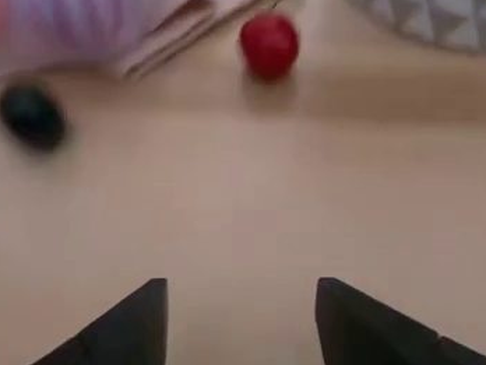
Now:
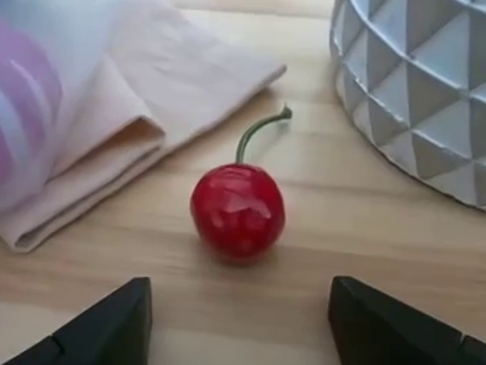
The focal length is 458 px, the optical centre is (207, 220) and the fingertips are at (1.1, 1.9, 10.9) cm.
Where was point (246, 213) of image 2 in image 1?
[273, 43]
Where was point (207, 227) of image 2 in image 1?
[248, 54]
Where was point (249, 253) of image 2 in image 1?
[276, 75]
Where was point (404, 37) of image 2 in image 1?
out of view
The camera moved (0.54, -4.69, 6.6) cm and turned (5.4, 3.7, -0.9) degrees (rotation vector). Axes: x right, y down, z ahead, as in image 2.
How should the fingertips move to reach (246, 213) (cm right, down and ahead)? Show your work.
Match in image 1: (273, 43)
Lens distortion: small
Without the rotation = (273, 43) rotated by (-5.4, -3.7, 0.9) degrees = (244, 93)
Parallax in y = 93 - 213 = -120 px
Pixels from centre = 93 - 220 = -127 px
Depth = (focal length * move down - pixels from centre * move ahead) / parallax = (458 * (-4.69) - (-127) * 6.6) / (-120) = (-2148.02 - (-838.2)) / (-120) = -1309.82 / (-120) = 10.9 cm
Right of the camera = (x - centre x) * depth / focal length = (246 - 207) * 10.9 / 458 = 0.9 cm
Down from the camera = (y - centre y) * depth / focal length = (213 - 220) * 10.9 / 458 = -0.2 cm
From the fingertips = (right, down, depth) - fingertips = (0.9, -0.2, 10.9) - (1.1, 1.9, 10.9) = (-0.2, -2.1, 0.0) cm
Would the fingertips close on that exact spot? no
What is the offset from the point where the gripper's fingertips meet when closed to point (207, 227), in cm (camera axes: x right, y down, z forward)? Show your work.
Match in image 1: (248, 54)
Lens distortion: small
Without the rotation = (248, 54) rotated by (-5.4, -3.7, 0.9) degrees = (220, 102)
Parallax in y = 102 - 227 = -125 px
Pixels from centre = 102 - 220 = -118 px
Depth = (focal length * move down - pixels from centre * move ahead) / parallax = (458 * (-4.69) - (-118) * 6.6) / (-125) = (-2148.02 - (-778.8)) / (-125) = -1369.22 / (-125) = 11.0 cm
Right of the camera = (x - centre x) * depth / focal length = (207 - 207) * 11.0 / 458 = 0.0 cm
Down from the camera = (y - centre y) * depth / focal length = (227 - 220) * 11.0 / 458 = 0.2 cm
From the fingertips = (right, down, depth) - fingertips = (0.0, 0.2, 11.0) - (1.1, 1.9, 10.9) = (-1.1, -1.7, 0.1) cm
Would the fingertips close on that exact spot? maybe
